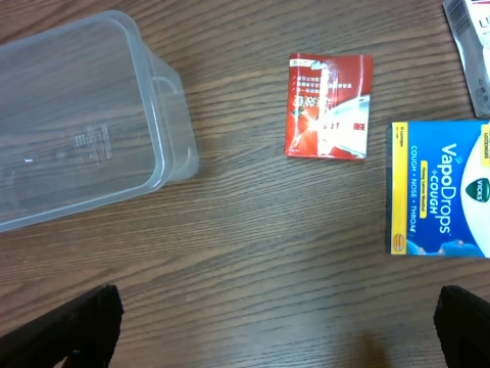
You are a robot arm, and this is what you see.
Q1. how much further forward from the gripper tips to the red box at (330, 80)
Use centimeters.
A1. 21.9

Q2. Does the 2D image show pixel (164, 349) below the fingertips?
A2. yes

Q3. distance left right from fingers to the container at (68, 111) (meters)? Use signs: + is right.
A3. -0.221

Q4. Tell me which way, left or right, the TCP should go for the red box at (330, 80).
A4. right

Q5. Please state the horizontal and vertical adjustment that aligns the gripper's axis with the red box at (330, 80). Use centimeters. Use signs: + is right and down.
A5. 4.6, -3.4

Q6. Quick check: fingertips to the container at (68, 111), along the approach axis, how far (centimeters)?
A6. 27.8

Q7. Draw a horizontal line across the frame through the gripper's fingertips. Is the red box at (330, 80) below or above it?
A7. above

